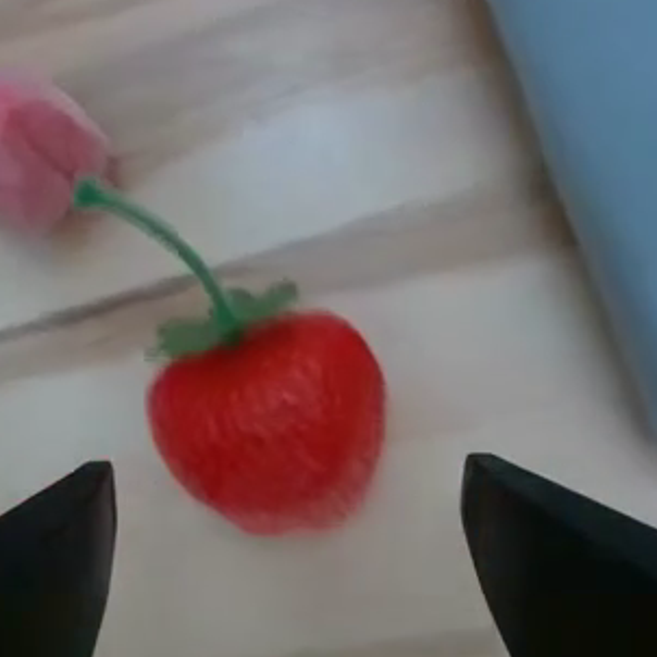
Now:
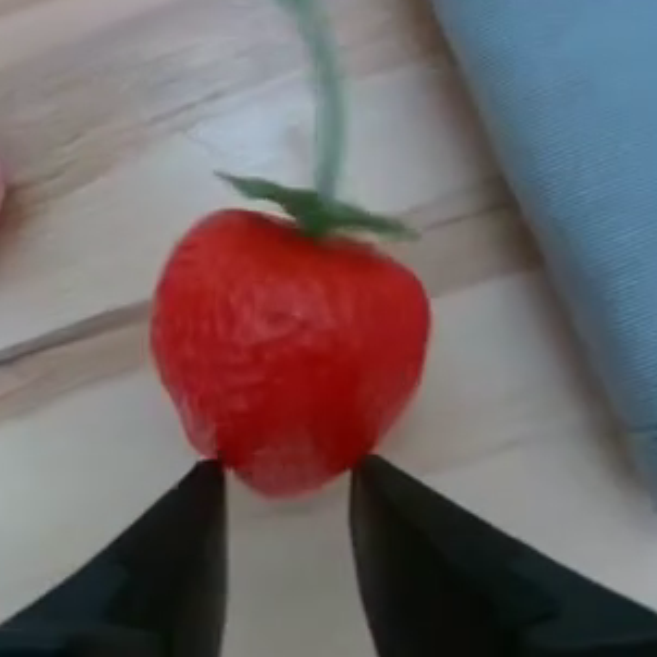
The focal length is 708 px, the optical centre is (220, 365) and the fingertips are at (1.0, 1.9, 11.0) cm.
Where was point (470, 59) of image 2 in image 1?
[522, 65]
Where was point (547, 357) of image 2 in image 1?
[577, 329]
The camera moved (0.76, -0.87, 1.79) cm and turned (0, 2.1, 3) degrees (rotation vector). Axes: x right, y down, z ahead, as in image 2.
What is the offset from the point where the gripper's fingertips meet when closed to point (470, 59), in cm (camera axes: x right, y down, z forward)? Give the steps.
In image 1: (522, 65)
Lens distortion: small
Without the rotation = (522, 65) rotated by (0, -2.1, -3) degrees = (476, 55)
Shift in x = 476 − 470 = 6 px, too small to triangulate
Depth by eye ≈ 10.7 cm
Right of the camera = (x − centre x) × depth / focal length = (470 − 220) × 10.7 / 708 = 3.8 cm
Down from the camera = (y − centre y) × depth / focal length = (59 − 365) × 10.7 / 708 = -4.6 cm
From the fingertips = (right, down, depth) − fingertips = (3.8, -4.6, 10.7) − (1.0, 1.9, 11.0) = (2.8, -6.5, -0.3) cm
Is that point where the fingertips would close? no
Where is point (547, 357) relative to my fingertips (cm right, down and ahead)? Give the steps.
In image 1: (577, 329)
Lens distortion: small
Without the rotation = (577, 329) rotated by (0, -2.1, -3) degrees = (543, 312)
Shift in y = 312 − 357 = -45 px
Pixels from centre = 312 − 365 = -53 px
Depth = (focal length × move down − pixels from centre × move ahead) / shift = (708 × (-0.87) − (-53) × 1.79) / (-45) = (-615.96 − (-94.87)) / (-45) = -521.09 / (-45) = 11.6 cm
Right of the camera = (x − centre x) × depth / focal length = (547 − 220) × 11.6 / 708 = 5.4 cm
Down from the camera = (y − centre y) × depth / focal length = (357 − 365) × 11.6 / 708 = -0.1 cm
From the fingertips = (right, down, depth) − fingertips = (5.4, -0.1, 11.6) − (1.0, 1.9, 11.0) = (4.4, -2.0, 0.6) cm
Is that point where the fingertips would close? maybe
